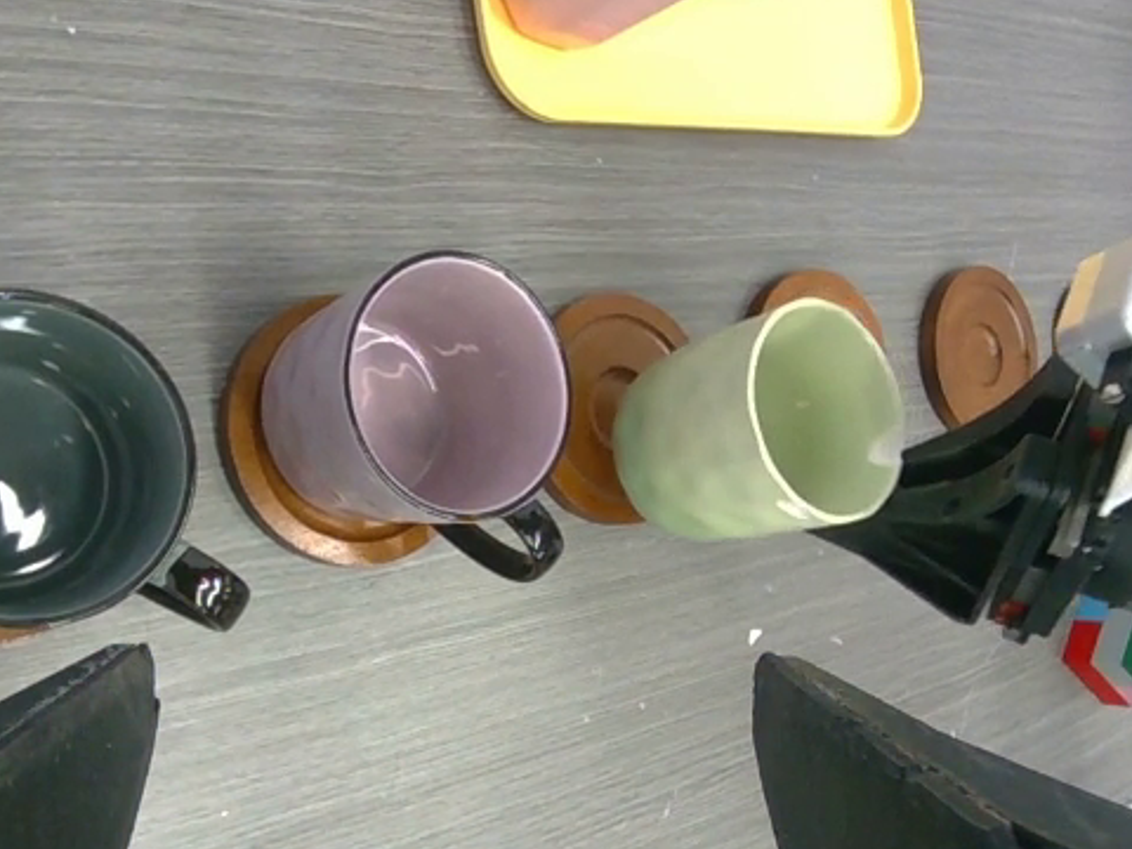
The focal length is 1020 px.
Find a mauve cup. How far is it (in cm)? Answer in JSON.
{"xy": [413, 404], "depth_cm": 41.9}
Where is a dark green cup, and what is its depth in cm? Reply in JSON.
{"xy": [12, 451], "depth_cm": 34.0}
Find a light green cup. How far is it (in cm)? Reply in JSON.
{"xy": [817, 453], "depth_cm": 42.7}
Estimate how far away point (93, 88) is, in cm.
37.0
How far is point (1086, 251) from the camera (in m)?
0.713
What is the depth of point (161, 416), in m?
0.295
